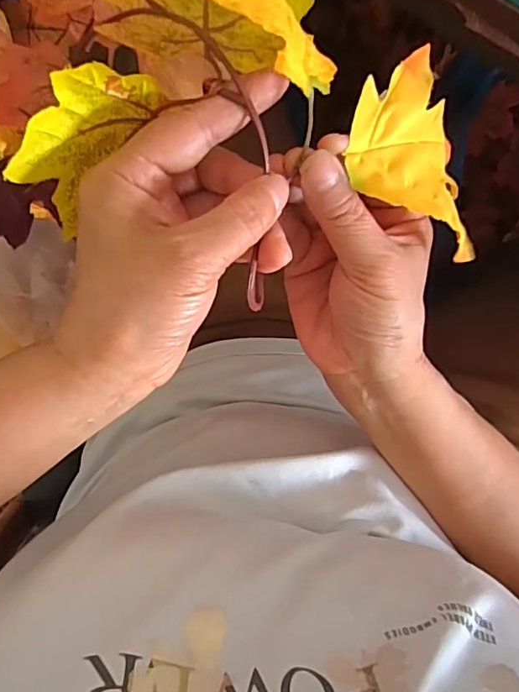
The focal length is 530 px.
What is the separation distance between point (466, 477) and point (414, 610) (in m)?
0.092

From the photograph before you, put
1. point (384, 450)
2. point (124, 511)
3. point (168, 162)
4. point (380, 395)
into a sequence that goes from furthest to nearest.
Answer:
point (384, 450) > point (380, 395) > point (124, 511) > point (168, 162)

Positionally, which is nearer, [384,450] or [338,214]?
[338,214]

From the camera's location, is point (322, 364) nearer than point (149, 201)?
No

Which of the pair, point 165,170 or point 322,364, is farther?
point 322,364

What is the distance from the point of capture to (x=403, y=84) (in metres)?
0.234

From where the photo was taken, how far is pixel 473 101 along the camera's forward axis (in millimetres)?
708

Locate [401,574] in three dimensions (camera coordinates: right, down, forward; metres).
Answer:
(0.065, 0.103, 0.243)

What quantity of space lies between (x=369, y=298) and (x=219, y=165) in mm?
89

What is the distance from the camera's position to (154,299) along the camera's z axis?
0.193 metres

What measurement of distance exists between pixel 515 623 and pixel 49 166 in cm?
28.1

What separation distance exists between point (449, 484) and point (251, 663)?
0.153 meters

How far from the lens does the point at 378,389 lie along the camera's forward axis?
0.897 ft

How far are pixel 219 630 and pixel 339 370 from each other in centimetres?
13.1

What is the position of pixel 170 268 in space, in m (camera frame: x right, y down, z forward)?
(-0.032, -0.028, 0.192)

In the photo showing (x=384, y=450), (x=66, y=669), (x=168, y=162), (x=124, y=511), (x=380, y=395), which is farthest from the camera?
(x=384, y=450)

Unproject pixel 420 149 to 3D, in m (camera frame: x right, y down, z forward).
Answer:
(0.073, -0.089, 0.242)

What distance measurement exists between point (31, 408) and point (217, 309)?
23.4 centimetres

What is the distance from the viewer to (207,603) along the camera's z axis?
0.702 feet

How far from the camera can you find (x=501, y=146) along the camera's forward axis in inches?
30.41

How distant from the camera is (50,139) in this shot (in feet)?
0.675

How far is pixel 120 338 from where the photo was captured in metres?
0.197

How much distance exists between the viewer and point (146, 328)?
0.645ft
